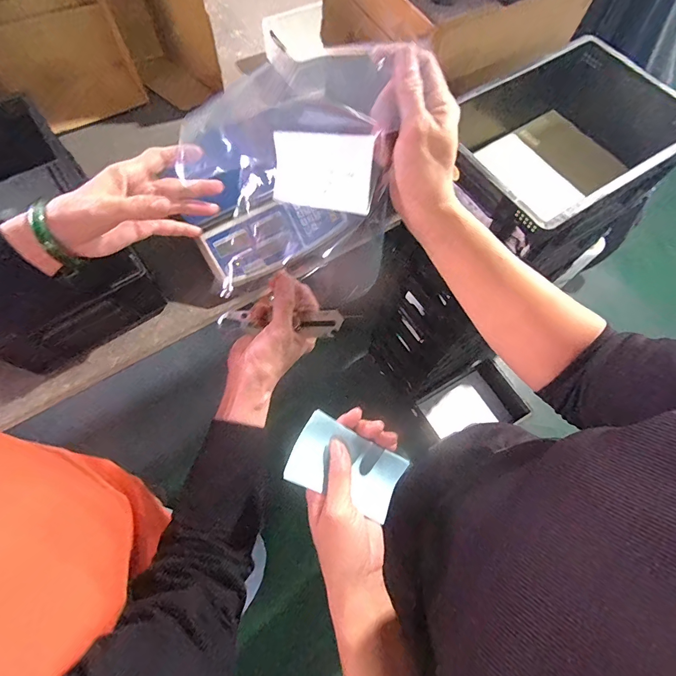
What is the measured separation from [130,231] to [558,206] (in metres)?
0.65

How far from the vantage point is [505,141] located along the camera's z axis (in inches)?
25.80

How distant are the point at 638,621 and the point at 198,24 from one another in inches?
43.46

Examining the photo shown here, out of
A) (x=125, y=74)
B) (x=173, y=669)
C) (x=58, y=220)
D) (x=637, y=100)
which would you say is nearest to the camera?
(x=173, y=669)

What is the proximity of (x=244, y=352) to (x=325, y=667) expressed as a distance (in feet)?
0.93

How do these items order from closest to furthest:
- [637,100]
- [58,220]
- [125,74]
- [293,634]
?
[58,220] → [293,634] → [637,100] → [125,74]

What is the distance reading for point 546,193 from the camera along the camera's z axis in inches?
25.44

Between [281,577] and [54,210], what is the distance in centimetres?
37.7

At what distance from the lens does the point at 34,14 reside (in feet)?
2.53

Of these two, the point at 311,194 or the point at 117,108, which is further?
the point at 117,108

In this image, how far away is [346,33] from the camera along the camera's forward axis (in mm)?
690

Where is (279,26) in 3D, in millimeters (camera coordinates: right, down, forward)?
(-139, -740, 889)

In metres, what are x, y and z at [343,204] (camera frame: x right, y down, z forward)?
(0.005, -0.117, 0.326)

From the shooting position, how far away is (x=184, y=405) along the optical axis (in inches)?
52.52

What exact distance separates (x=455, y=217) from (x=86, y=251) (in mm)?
319

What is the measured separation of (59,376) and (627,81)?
105.8cm

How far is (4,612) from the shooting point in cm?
20.6

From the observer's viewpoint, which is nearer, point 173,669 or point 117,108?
point 173,669

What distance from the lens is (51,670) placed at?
19.5 cm

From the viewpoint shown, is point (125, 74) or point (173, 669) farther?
point (125, 74)

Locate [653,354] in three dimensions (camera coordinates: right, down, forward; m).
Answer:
(0.237, 0.012, 0.281)

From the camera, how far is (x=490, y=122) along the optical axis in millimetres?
746

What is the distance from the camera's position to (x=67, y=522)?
0.901 ft
